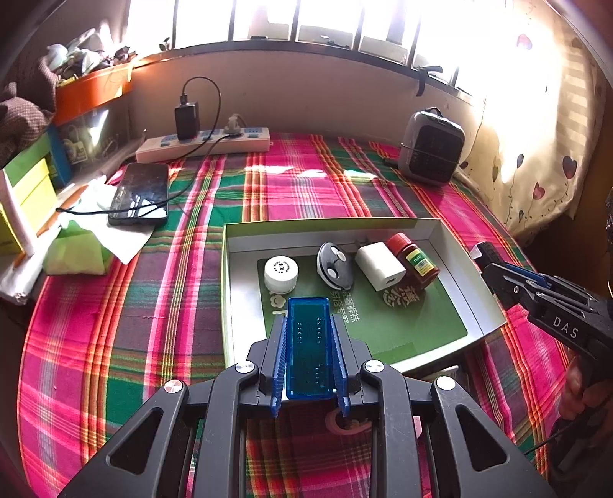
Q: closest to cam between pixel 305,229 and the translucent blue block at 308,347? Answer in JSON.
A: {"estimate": "translucent blue block at 308,347"}
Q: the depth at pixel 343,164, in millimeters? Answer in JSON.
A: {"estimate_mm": 382}
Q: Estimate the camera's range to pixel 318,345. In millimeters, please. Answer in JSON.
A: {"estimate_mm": 110}
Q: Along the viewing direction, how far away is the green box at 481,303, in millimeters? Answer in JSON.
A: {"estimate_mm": 191}
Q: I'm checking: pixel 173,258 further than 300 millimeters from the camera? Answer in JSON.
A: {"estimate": false}
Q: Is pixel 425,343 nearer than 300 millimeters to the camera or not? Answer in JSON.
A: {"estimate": true}
